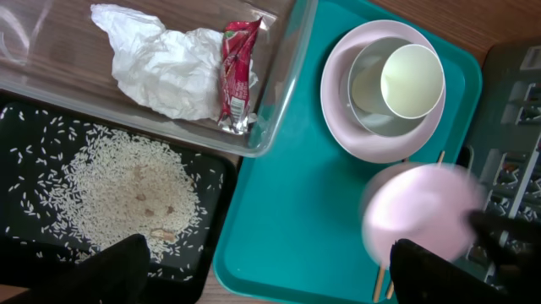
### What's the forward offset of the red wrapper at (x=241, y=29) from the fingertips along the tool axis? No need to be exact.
28 cm.

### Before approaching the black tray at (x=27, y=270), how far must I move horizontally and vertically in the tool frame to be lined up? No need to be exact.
28 cm left and 19 cm down.

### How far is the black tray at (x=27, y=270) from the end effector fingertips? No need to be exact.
37 cm.

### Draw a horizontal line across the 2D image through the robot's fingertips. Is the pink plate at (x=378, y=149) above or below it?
Above.

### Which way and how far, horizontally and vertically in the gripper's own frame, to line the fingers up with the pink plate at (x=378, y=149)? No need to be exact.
15 cm right and 9 cm down.

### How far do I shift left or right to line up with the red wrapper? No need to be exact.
4 cm left.

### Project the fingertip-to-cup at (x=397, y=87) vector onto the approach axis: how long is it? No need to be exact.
22 cm.

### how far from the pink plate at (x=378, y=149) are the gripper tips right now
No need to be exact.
33 cm.

